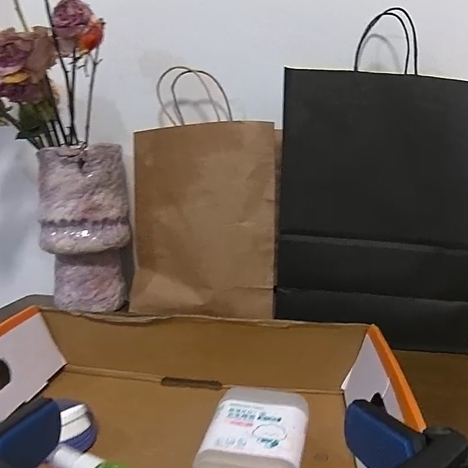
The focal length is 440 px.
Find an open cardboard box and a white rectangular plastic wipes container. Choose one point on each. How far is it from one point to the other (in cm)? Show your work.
Open cardboard box: at (203, 345), depth ≈ 41.3 cm
White rectangular plastic wipes container: at (252, 441), depth ≈ 26.1 cm
Difference in the image plane ≈ 5.4 cm
Depth difference = 41.3 - 26.1 = 15.2 cm
Distance = √(difference in the image plane² + depth difference²) = √(5.4² + 15.2²) = 16.1 cm
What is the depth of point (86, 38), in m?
0.386
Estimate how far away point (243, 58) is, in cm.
56.4
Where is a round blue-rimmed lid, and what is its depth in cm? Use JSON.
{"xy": [77, 424], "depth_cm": 31.5}
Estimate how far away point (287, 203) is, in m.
0.501
